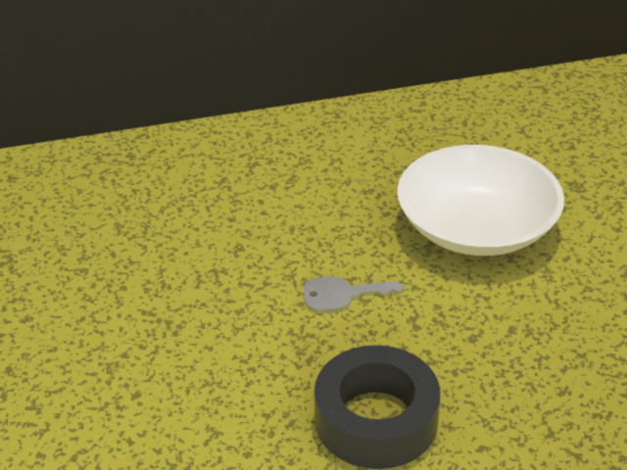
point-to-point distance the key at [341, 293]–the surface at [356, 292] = 7 millimetres
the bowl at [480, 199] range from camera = 610 millimetres
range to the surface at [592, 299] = 556 millimetres
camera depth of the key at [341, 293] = 558 millimetres
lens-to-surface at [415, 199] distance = 599 millimetres
